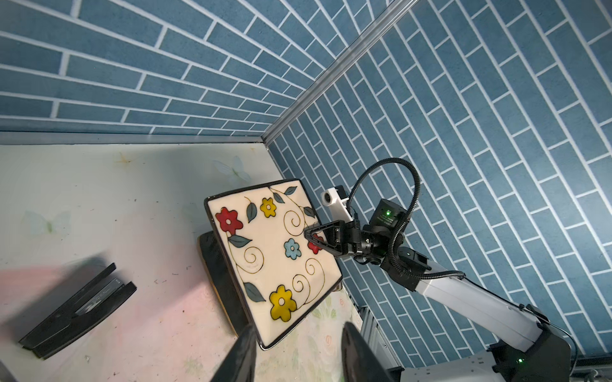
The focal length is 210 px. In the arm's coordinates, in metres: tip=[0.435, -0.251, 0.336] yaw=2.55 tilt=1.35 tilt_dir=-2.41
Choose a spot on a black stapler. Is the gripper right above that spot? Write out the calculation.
Black stapler: pixel (92, 304)
Spot straight below the gripper: below the image
Gap right in the image ~ -0.054 m
Gap up in the image ~ 0.072 m
Image right, in the arm's axes = (cos(yaw), sin(yaw)) = (cos(2.55), sin(2.55)) = (-0.830, 0.558)
Image up, in the arm's axes = (-sin(yaw), cos(yaw)) = (-0.558, -0.830)
Move = gap right * image right + gap up * image up = -0.054 * (-0.830, 0.558) + 0.072 * (-0.558, -0.830) = (0.005, -0.090) m
Goal = tip + move = (0.435, -0.251) + (0.005, -0.090) = (0.440, -0.341) m
Distance to move = sqrt(0.005**2 + (-0.090)**2) = 0.090 m
Lined up (within 0.02 m)? 0.090 >= 0.02, so no
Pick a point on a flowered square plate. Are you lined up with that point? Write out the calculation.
Flowered square plate: pixel (283, 272)
Spot straight below the gripper: below the image
Gap right in the image ~ 0.147 m
Gap up in the image ~ 0.142 m
Image right, in the arm's axes = (cos(yaw), sin(yaw)) = (cos(2.55), sin(2.55)) = (-0.830, 0.558)
Image up, in the arm's axes = (-sin(yaw), cos(yaw)) = (-0.558, -0.830)
Move = gap right * image right + gap up * image up = 0.147 * (-0.830, 0.558) + 0.142 * (-0.558, -0.830) = (-0.201, -0.036) m
Goal = tip + move = (0.435, -0.251) + (-0.201, -0.036) = (0.234, -0.287) m
Distance to move = sqrt((-0.201)**2 + (-0.036)**2) = 0.204 m
Lined up (within 0.02 m)? 0.204 >= 0.02, so no
